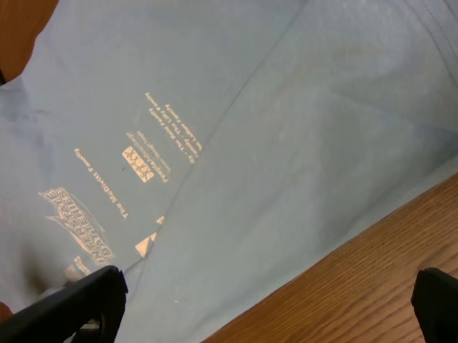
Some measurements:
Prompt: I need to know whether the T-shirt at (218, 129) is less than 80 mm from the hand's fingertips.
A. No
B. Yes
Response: A

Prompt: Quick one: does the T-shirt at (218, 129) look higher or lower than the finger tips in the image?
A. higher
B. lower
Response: A

